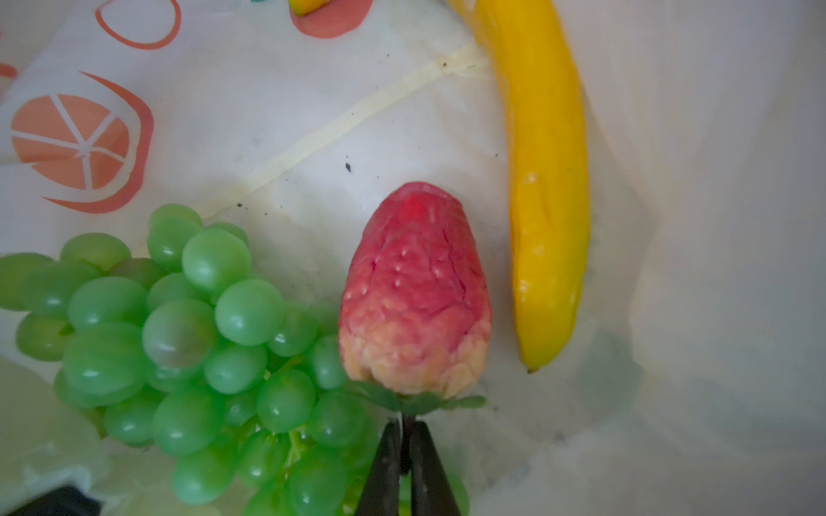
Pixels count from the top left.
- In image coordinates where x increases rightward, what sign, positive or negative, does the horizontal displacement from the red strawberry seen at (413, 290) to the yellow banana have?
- Positive.
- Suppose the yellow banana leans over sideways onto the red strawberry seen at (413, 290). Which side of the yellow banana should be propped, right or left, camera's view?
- Left.
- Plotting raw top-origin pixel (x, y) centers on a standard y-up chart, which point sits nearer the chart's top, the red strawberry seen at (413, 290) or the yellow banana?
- The red strawberry.
